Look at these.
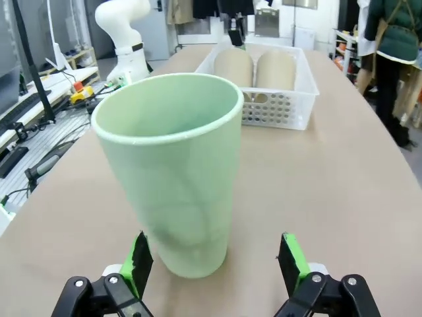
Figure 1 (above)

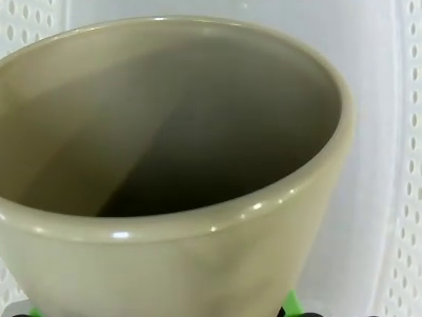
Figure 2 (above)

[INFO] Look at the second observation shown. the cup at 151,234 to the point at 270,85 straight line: 7.2 centimetres
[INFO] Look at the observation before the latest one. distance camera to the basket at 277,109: 36.4 centimetres
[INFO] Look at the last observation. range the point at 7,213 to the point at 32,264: 1.3 centimetres
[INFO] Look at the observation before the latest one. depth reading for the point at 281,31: 342.5 centimetres
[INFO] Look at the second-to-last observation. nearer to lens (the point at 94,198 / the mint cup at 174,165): the mint cup at 174,165
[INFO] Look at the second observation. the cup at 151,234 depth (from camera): 5.4 centimetres
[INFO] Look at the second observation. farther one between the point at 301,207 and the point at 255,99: the point at 255,99
